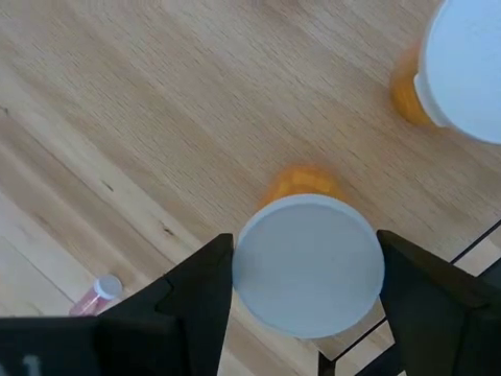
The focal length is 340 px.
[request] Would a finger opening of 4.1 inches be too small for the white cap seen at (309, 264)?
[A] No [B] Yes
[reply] A
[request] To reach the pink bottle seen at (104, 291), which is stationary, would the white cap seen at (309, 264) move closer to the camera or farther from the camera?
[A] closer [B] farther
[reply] B
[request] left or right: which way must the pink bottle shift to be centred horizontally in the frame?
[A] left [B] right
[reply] B
